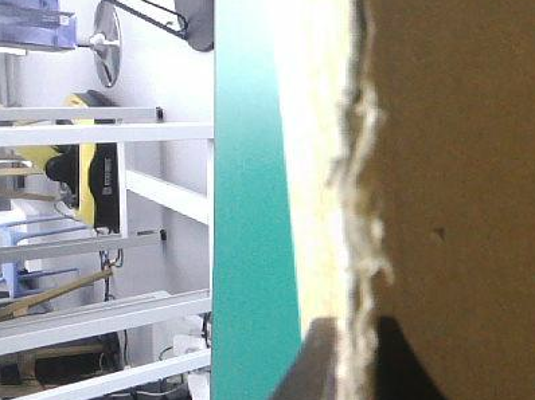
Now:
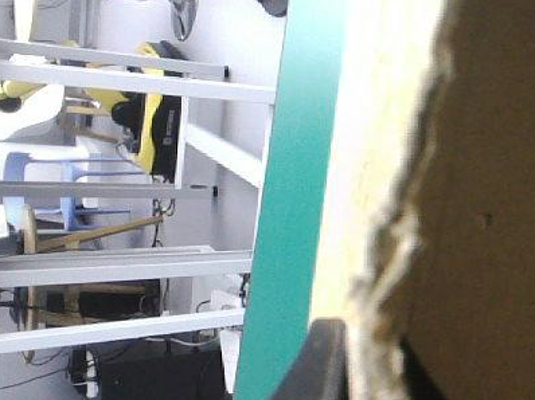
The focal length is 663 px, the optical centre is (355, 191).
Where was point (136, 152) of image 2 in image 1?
[76, 206]
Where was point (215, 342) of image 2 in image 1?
[183, 388]
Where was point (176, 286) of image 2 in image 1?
[135, 338]
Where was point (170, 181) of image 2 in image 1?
[115, 232]
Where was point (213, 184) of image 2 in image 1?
[160, 228]
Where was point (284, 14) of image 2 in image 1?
[211, 47]
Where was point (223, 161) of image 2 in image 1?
[168, 203]
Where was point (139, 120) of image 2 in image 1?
[74, 173]
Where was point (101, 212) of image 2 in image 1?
[46, 274]
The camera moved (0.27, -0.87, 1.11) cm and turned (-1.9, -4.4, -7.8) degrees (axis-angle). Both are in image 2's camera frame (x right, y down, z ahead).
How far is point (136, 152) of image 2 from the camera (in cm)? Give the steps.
Match in image 1: (76, 206)
Lens distortion: small
With the camera's turn undone = (76, 206) rotated by (1.9, 4.4, 7.8) degrees = (136, 150)
Shift in y = 150 - 152 = -2 px, too small to triangulate
Depth ≈ 351.5 cm
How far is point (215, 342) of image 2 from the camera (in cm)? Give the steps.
Match in image 1: (183, 388)
Lens distortion: small
With the camera's turn undone = (183, 388) rotated by (1.9, 4.4, 7.8) degrees = (215, 340)
Shift in y = 340 - 342 = -2 px, too small to triangulate
Depth ≈ 236.9 cm
